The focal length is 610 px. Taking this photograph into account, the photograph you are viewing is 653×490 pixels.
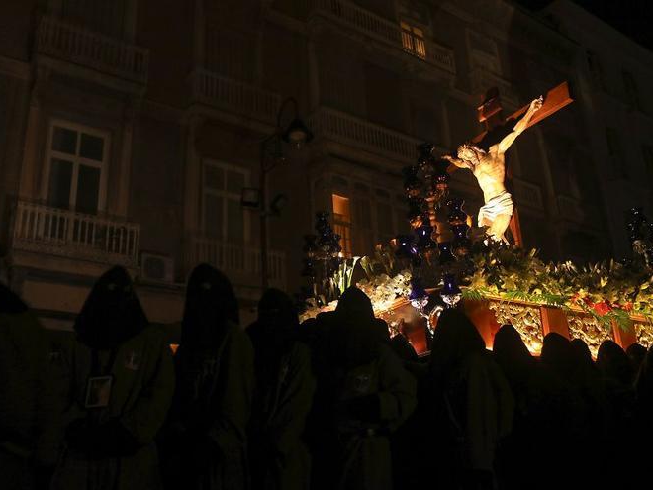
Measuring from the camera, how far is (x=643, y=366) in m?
4.93

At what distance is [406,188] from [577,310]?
246cm

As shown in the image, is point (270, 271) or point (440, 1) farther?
point (440, 1)

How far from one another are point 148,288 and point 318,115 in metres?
6.24

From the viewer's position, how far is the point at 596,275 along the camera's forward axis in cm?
732

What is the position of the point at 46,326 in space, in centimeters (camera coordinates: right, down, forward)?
(-494, 143, 1063)

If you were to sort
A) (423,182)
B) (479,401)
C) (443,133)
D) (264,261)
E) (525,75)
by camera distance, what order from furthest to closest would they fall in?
(525,75) > (443,133) > (264,261) > (423,182) > (479,401)

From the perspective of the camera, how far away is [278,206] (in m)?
11.4

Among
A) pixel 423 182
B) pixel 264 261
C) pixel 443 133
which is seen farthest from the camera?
pixel 443 133

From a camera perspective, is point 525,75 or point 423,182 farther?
point 525,75

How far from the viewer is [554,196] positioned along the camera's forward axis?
20513 millimetres

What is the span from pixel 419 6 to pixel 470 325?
17540mm

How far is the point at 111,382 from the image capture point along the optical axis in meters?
3.13

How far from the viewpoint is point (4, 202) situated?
35.8 ft

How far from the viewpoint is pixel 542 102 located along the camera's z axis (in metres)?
9.05

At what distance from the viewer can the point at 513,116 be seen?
30.4 ft

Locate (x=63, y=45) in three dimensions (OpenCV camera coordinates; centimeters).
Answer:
(-528, -402, 1212)

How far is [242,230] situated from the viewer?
46.0ft

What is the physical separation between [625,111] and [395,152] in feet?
41.9

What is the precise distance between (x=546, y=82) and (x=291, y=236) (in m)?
13.3

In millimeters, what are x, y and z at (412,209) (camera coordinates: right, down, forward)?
(1021, -425, 7271)

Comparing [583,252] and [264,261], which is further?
[583,252]

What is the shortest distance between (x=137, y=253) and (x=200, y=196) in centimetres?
222
